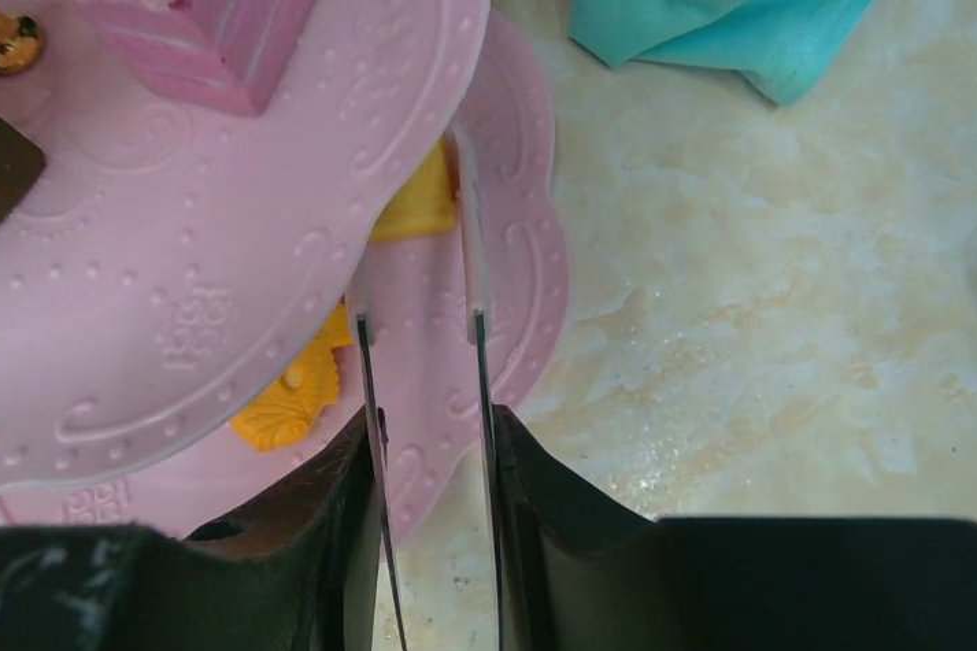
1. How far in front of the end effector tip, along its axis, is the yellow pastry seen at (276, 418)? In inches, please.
Around 0.9in forward.
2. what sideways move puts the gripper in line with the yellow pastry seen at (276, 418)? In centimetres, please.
I'd say 5.5cm to the left.
